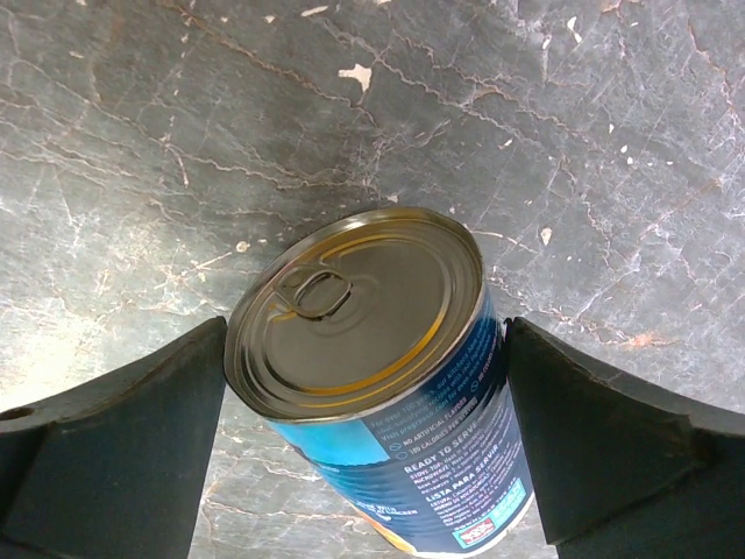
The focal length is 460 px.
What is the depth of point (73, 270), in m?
0.157
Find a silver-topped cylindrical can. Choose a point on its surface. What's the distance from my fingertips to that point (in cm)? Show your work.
Where the fingertips would meet: pixel (366, 332), depth ~ 14.9 cm
Silver-topped cylindrical can: pixel (366, 337), depth ~ 12.9 cm
Forward = object depth - fingertip depth = 12.9 - 14.9 = -2.0 cm
Right of the fingertips ~ 0.0 cm
Down from the fingertips ~ -0.1 cm
Distance = sqrt(forward**2 + right**2 + down**2) = sqrt((-2.0)**2 + 0.0**2 + (-0.1)**2) = 2.0 cm
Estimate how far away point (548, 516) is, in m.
0.110
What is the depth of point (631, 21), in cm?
15.8
